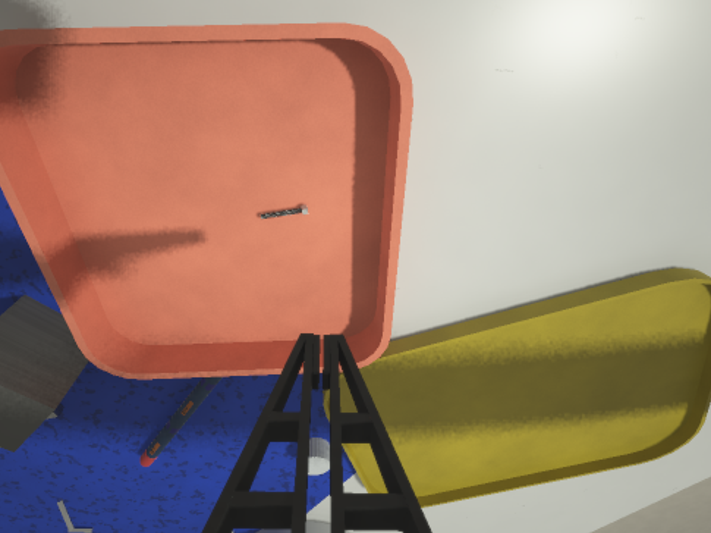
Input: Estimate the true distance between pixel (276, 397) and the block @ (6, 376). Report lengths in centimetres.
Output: I'd say 17.0 cm.
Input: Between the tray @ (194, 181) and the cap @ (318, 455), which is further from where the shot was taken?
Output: The cap is the more distant one.
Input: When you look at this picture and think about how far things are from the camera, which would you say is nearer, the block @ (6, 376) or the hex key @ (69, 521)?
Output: That's the block.
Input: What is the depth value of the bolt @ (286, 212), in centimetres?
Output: 17.4 cm from the camera.
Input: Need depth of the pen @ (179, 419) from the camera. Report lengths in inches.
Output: Estimated at 9.7 in.
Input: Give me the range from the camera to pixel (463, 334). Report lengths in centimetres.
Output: Estimated at 22.9 cm.
